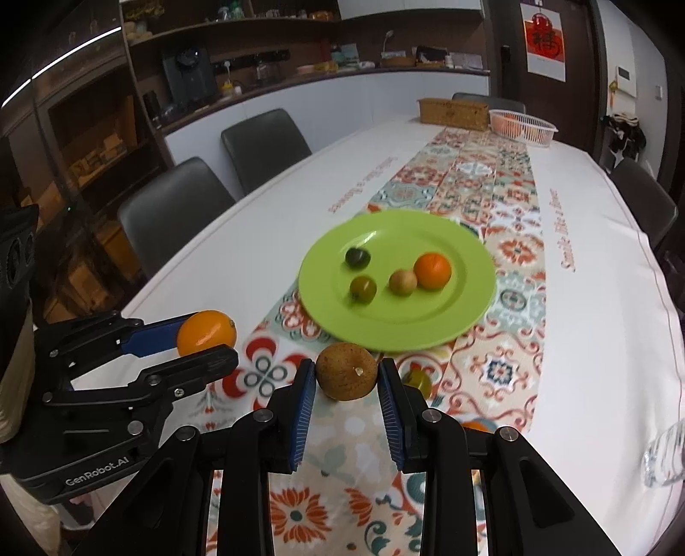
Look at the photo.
Okay, the dark fruit at column 358, row 258 versus the brownish fruit at column 403, row 282: which one's closer to the camera? It's the brownish fruit.
Next, the distance between the green fruit at column 363, row 288 and the runner at column 475, row 378. (Unit: cm) I'd say 13.6 cm.
Which one is more distant from the lens: the brown round fruit at column 347, row 377 or the green fruit at column 363, row 288? The green fruit lies farther out.
How much further away from here is the table at column 266, row 222 than the runner at column 475, row 378 in cm? 24.1 cm farther.
Does the spot at column 447, row 173 appear deeper in the image than the green plate at column 398, row 325? Return a boolean. True
